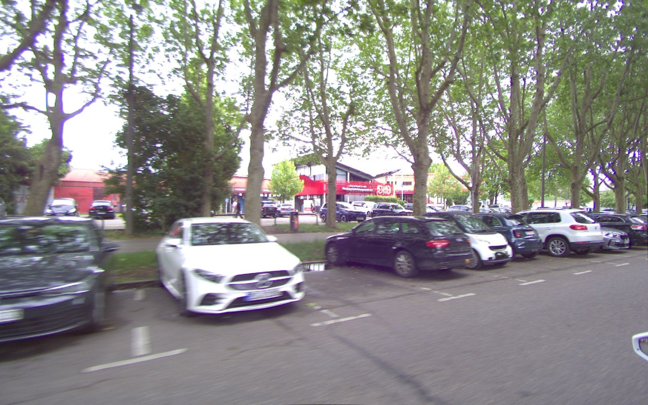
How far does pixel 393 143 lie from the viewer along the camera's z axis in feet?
95.2

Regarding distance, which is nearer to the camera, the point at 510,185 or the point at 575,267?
the point at 575,267

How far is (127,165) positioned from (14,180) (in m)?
21.8

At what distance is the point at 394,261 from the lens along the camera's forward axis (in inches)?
318

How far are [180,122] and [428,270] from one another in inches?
469

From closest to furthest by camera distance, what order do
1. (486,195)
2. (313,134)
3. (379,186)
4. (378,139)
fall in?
1. (313,134)
2. (378,139)
3. (379,186)
4. (486,195)

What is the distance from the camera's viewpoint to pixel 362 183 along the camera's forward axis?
4952 cm

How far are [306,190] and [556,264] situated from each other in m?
42.0

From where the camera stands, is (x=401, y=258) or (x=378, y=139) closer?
(x=401, y=258)

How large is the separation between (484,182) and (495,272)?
5886cm

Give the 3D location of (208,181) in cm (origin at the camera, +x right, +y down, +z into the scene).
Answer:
(-559, -109, 1579)

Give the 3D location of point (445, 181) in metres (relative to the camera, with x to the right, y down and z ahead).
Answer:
(20.78, -4.03, 57.99)

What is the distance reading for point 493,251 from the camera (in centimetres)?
903

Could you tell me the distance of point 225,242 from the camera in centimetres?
545

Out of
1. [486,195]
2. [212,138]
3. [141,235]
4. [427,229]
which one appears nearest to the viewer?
[427,229]

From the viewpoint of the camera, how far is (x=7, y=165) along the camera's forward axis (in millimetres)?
27084

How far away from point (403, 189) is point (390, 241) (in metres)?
72.8

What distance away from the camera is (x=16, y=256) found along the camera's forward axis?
13.5ft

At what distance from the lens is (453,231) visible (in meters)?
7.87

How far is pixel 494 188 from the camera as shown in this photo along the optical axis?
61127 mm

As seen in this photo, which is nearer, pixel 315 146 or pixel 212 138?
pixel 212 138

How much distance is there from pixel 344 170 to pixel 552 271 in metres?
40.9

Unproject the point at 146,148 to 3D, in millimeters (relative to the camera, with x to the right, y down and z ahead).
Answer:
(-8123, -2449, 15043)
